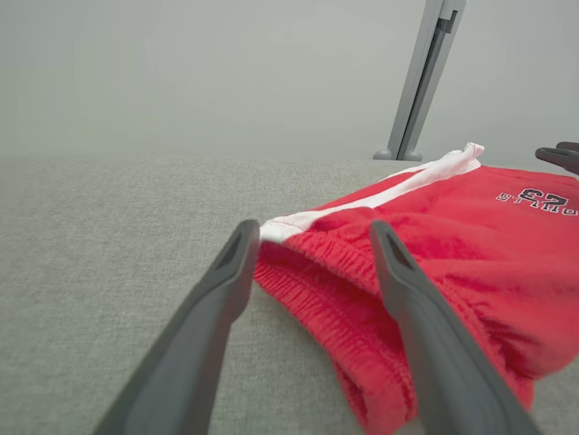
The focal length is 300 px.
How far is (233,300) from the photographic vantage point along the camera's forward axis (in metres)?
0.081

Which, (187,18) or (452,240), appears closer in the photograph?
(452,240)

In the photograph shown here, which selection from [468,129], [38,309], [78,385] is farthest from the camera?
[468,129]

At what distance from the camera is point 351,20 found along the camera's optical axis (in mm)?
458

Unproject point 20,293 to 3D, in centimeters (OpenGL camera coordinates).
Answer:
(-14.1, -4.0, -16.6)

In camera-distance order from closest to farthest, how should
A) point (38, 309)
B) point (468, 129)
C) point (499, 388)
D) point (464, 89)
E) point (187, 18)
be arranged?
point (499, 388) → point (38, 309) → point (187, 18) → point (464, 89) → point (468, 129)

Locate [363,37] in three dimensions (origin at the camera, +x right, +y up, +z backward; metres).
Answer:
(0.123, 0.301, -0.474)

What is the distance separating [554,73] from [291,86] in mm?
513

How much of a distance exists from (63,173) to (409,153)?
578 mm

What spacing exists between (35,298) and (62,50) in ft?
1.653

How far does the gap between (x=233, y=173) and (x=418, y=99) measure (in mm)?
450

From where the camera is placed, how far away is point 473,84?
0.518m

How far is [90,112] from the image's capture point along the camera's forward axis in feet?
1.823

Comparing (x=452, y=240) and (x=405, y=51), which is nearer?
(x=452, y=240)

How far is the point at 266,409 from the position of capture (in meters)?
0.124

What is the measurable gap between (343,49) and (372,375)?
51.3cm

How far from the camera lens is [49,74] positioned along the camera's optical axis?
51.2 cm

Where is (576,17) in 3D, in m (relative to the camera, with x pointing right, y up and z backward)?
(0.506, 0.356, -0.435)

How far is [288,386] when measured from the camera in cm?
13.1

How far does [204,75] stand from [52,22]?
231 millimetres

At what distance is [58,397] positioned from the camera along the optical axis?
127mm

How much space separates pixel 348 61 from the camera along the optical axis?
0.498m

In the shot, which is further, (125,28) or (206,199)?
(125,28)
